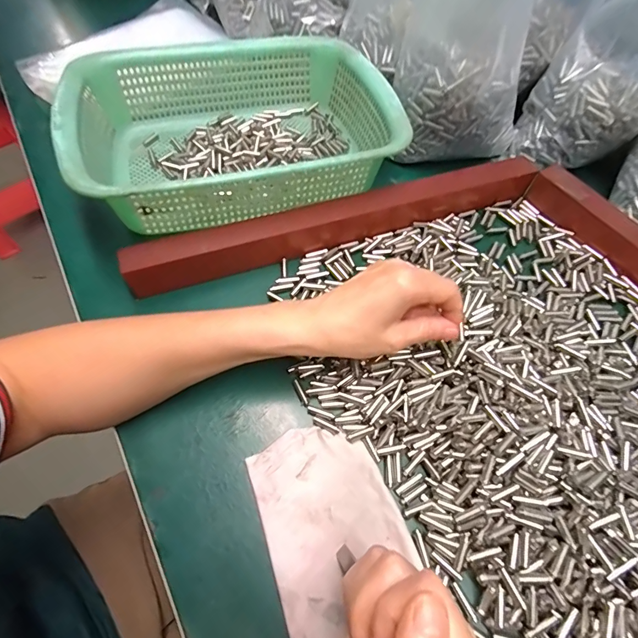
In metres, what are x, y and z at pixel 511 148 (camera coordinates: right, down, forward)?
(0.220, -0.195, 0.440)

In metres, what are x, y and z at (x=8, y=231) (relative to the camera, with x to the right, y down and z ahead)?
(-0.978, -0.276, 1.212)

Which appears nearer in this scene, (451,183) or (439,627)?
(439,627)

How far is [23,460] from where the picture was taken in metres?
0.404

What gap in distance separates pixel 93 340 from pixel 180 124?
1.018 ft

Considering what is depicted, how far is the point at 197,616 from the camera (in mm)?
226

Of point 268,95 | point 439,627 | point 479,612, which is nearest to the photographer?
point 439,627

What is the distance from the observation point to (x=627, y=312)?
0.339 metres

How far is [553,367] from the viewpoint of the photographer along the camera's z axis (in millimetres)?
293

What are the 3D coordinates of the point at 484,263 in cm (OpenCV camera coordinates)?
(15.5, -5.2, 36.0)

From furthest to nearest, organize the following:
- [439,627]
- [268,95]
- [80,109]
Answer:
[268,95] → [80,109] → [439,627]

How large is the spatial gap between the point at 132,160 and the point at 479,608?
0.477 meters

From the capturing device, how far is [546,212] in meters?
0.393

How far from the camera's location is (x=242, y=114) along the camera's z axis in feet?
1.494

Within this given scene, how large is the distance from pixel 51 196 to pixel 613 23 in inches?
21.24

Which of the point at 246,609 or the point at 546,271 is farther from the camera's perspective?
the point at 546,271

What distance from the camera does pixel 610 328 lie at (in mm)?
329

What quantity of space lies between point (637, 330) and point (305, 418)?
0.293m

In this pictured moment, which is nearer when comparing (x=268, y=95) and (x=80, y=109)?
(x=80, y=109)

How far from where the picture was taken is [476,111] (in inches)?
14.34

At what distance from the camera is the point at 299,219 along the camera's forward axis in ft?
1.107

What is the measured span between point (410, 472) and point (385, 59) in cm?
41.6

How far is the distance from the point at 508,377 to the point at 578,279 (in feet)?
0.492
